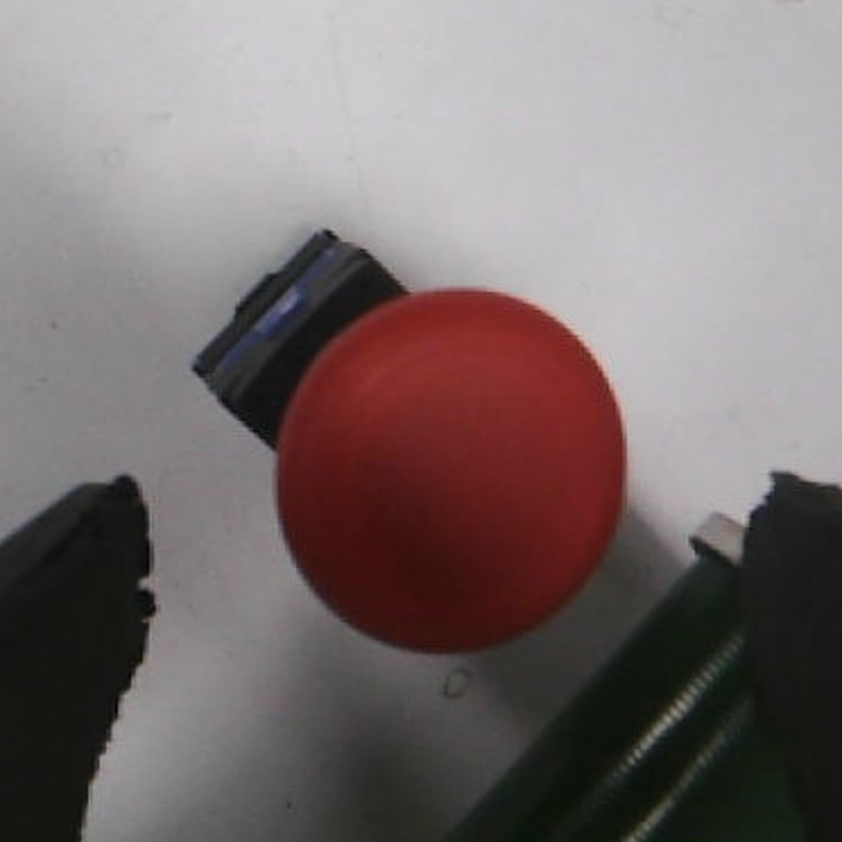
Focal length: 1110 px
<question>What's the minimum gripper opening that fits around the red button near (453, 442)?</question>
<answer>My estimate is 3.8 cm.</answer>
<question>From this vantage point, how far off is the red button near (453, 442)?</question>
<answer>Depth: 11.6 cm.</answer>
